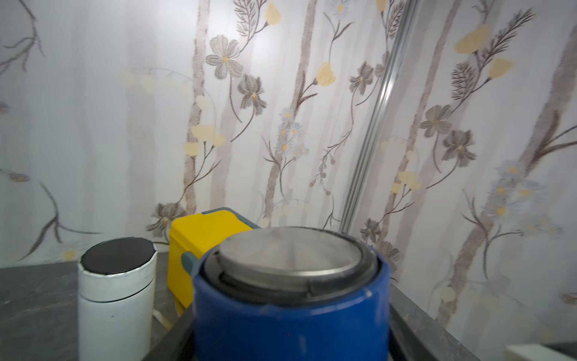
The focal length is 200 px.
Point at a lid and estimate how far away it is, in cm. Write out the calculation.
Pixel: (283, 265)
Edges: (204, 265), (377, 265)
Span in pixels = 377 - 204 = 173 px
Real span ≈ 6.0 cm
Distance = focal length · real span / span in pixels = 200 · 6.0 / 173 = 6.9 cm
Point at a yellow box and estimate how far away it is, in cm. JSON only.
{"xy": [199, 231], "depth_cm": 40.2}
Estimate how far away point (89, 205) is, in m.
0.461
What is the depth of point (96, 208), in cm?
47.0
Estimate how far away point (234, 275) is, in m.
0.063
